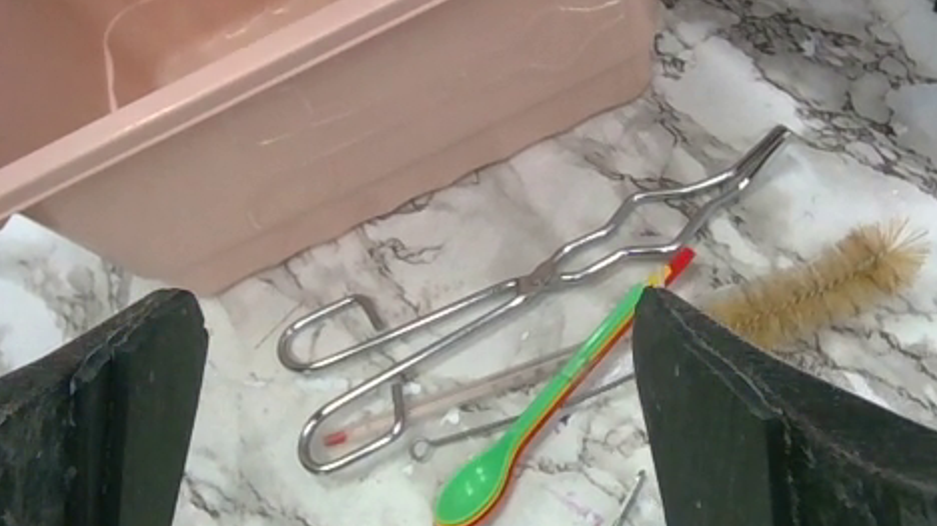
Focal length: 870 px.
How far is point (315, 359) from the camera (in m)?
0.386
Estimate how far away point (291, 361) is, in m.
0.383
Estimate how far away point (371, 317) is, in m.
0.383
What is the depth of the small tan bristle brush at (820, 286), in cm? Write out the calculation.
Real size ~ 2.6 cm
Edges: (809, 262), (839, 323)
Apparent size = sqrt((839 - 809)**2 + (323 - 262)**2) = 68 px
Depth = focal length * real size / apparent size = 870 * 2.6 / 68 = 33.3 cm
